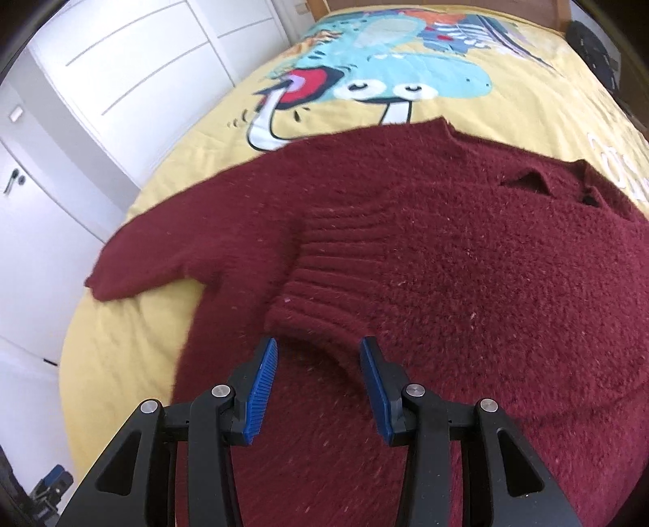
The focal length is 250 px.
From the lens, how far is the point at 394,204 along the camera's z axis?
16.4cm

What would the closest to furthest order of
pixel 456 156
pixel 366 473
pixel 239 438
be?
pixel 239 438, pixel 366 473, pixel 456 156

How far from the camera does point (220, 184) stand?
25.9cm

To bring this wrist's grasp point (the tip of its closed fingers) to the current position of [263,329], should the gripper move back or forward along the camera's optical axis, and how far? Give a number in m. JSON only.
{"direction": "forward", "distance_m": 0.028}

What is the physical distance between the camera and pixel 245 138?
1.053ft

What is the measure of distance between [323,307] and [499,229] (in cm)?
12.5

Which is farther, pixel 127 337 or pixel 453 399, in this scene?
pixel 127 337

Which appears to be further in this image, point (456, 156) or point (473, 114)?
point (473, 114)

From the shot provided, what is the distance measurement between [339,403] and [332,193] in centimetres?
14.8

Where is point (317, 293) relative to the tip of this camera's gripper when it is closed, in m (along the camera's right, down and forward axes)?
(-0.002, -0.025, 0.021)

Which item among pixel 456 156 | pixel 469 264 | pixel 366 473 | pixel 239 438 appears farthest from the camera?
pixel 456 156

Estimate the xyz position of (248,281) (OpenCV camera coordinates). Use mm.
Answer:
(-52, 6, 177)

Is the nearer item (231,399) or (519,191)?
(231,399)

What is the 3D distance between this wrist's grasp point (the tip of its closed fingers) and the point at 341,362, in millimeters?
16

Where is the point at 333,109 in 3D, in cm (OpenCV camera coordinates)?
(1.8, -22.0, 28.2)

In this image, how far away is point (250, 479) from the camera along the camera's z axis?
110mm

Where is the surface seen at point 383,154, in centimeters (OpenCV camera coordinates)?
(5.4, -10.2, 19.1)

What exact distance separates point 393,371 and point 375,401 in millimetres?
13

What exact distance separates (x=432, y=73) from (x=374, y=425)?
1.538ft

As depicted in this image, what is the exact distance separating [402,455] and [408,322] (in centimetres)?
7.4

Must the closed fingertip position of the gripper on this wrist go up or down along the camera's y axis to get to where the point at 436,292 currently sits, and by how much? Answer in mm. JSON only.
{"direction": "up", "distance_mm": 26}

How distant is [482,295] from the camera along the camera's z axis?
0.12m

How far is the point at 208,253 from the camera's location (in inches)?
8.07

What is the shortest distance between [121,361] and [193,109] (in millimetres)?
986

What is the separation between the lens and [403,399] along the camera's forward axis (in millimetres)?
72

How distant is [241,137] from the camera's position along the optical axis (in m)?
0.33

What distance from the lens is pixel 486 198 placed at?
0.14m
